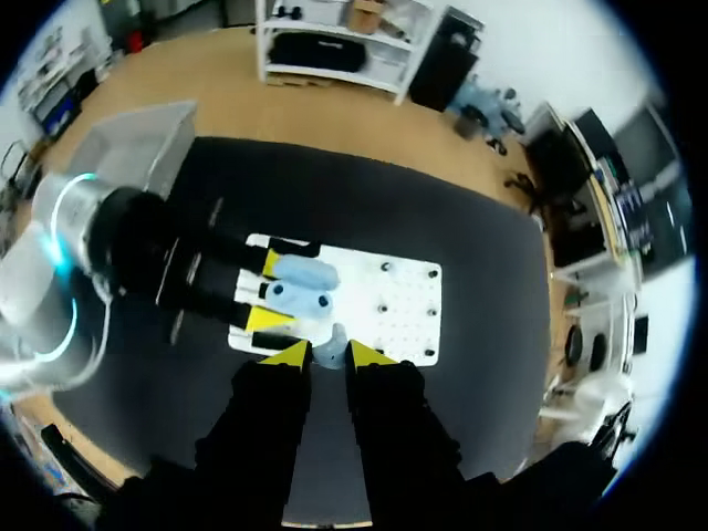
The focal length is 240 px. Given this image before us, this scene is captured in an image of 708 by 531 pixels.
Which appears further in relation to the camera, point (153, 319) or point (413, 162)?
point (413, 162)

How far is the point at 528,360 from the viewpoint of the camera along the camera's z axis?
33.4 cm

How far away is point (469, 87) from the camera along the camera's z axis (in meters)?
1.380

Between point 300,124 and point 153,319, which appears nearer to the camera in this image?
point 153,319

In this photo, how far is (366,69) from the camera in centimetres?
137.1

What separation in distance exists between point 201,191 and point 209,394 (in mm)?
307

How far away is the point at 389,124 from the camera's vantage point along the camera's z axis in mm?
1460

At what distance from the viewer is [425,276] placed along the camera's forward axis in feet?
1.119

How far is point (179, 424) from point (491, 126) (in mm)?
2492

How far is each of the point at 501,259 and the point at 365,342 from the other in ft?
1.054

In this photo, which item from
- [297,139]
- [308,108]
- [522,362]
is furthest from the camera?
[308,108]

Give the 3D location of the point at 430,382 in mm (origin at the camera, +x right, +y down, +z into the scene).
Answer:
(138, 186, 299)

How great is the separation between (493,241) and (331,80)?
1.838 metres

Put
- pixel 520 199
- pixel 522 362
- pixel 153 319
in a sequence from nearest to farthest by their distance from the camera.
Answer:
1. pixel 153 319
2. pixel 522 362
3. pixel 520 199

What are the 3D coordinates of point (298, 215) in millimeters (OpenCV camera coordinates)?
(-60, -64, 339)

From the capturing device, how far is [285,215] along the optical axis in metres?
0.336

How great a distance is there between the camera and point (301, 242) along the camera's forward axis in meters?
0.328

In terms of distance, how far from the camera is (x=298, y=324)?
29.0cm

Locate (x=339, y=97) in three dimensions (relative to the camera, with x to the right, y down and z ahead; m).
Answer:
(0.000, -1.217, 1.474)

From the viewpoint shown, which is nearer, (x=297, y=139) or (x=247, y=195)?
(x=247, y=195)

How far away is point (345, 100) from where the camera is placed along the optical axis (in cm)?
147.7

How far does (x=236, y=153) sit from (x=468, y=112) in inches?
72.69

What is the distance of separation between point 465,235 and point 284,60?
187.3 cm
